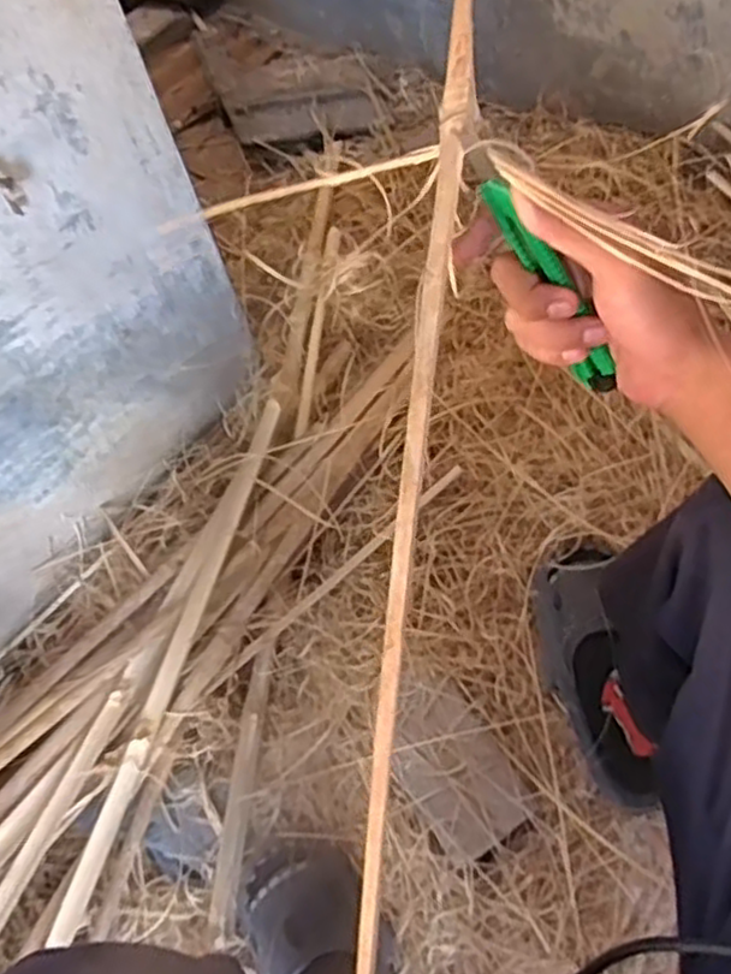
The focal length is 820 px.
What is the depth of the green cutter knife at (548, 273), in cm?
41.9
